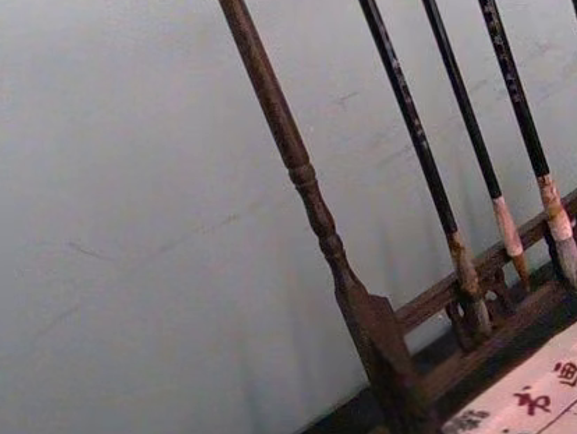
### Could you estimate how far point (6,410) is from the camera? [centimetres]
37 centimetres.

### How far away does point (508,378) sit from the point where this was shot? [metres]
0.29 metres.

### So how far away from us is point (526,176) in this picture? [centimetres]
47 centimetres.

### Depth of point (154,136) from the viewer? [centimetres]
36 centimetres.

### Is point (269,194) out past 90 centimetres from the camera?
No.

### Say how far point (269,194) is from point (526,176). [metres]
0.23 metres.

